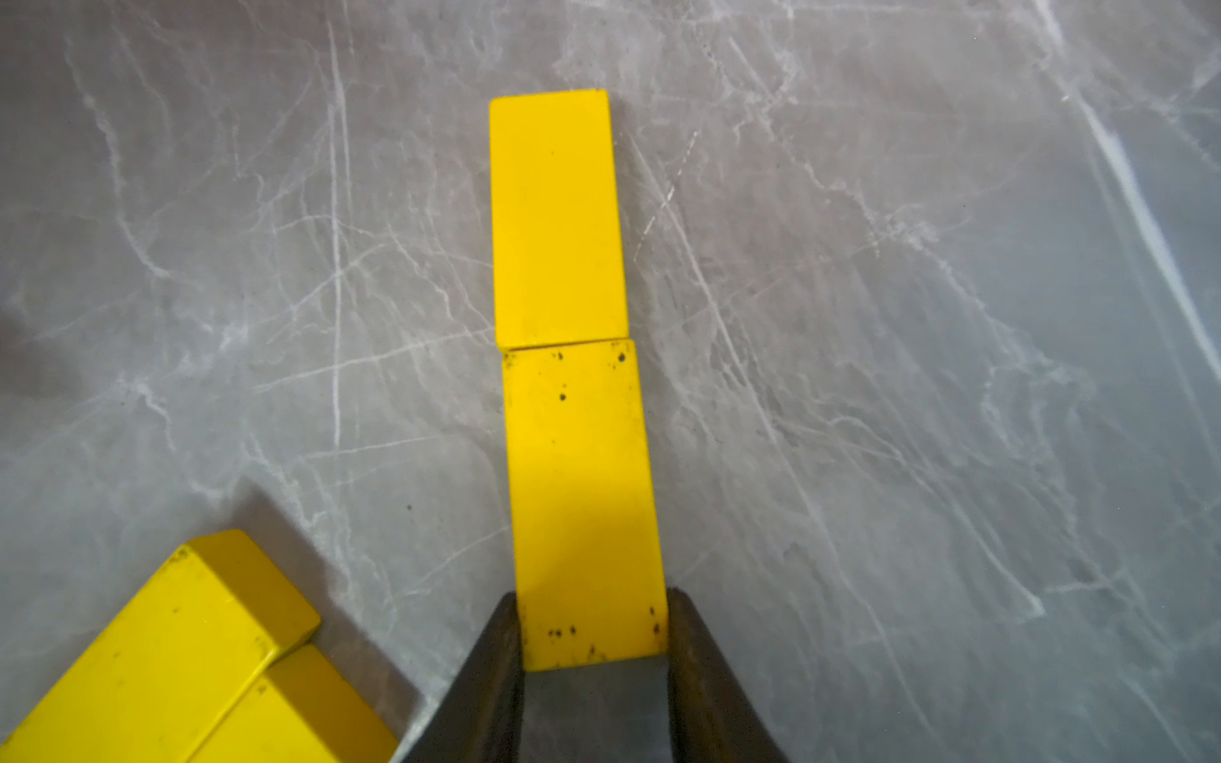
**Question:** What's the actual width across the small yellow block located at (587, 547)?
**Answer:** 1.2 inches

